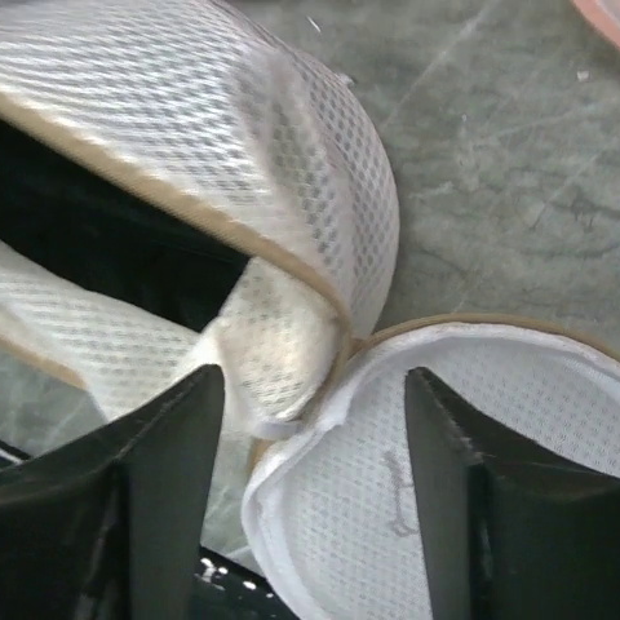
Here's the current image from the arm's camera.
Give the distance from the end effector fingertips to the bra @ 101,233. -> 11.9 cm
